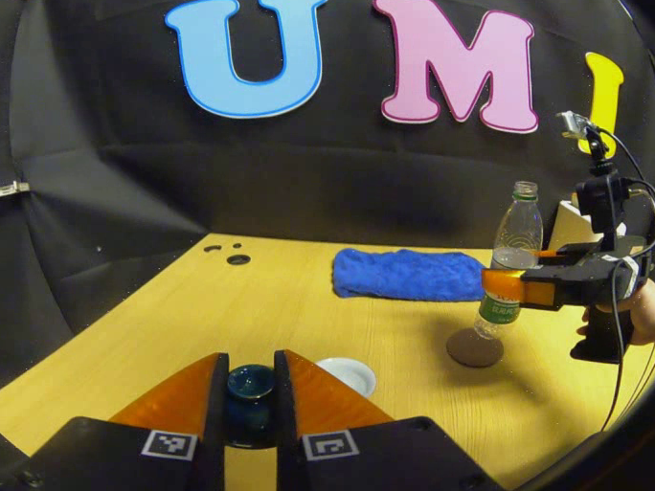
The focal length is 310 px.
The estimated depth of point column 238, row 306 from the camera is 0.514 meters.
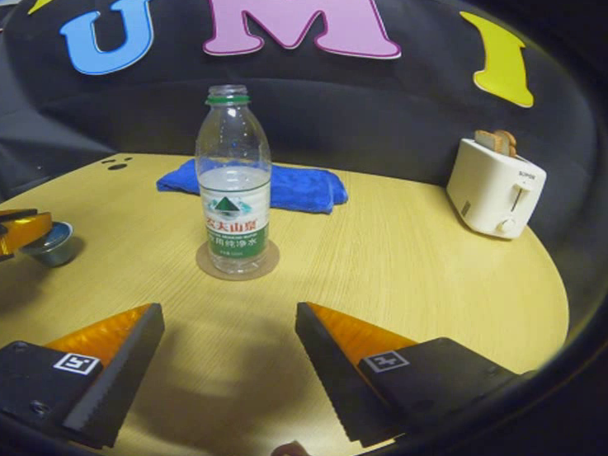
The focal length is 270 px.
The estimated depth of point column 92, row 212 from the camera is 0.347 meters.
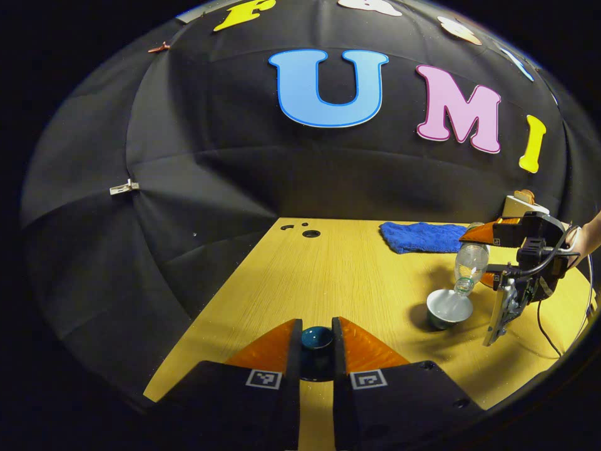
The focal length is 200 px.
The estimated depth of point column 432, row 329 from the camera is 0.227 meters.
